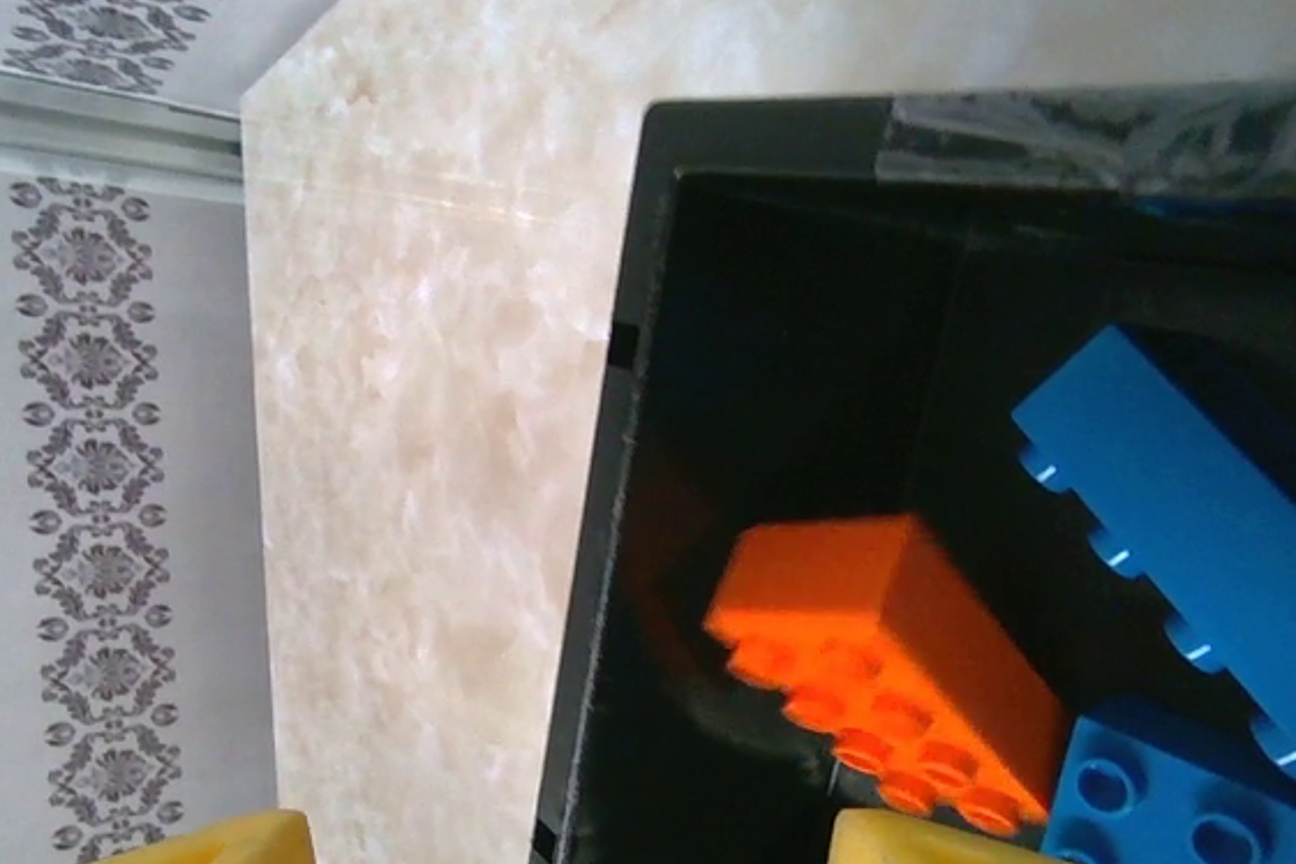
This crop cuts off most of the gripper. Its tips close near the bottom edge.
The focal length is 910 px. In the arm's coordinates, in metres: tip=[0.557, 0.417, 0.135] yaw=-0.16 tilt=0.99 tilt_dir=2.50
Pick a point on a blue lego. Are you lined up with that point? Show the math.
Blue lego: at (1137, 421)
Where the gripper would land if it went straight down: (982, 720)
Error right in the image ≈ 0.020 m
Error up in the image ≈ 0.046 m
Image right, in the arm's axes = (cos(yaw), sin(yaw)) = (cos(-0.16), sin(-0.16)) = (0.987, -0.159)
Image up, in the arm's axes = (-sin(yaw), cos(yaw)) = (0.159, 0.987)
Move = error right × image right + error up × image up = 0.020 × (0.987, -0.159) + 0.046 × (0.159, 0.987) = (0.027, 0.042) m
Target = tip + move = (0.557, 0.417) + (0.027, 0.042) = (0.584, 0.459) m
Length of the move = √(0.027² + 0.042²) = 0.050 m
Lined up (within 0.02 m)? 0.050 ≥ 0.02, so no
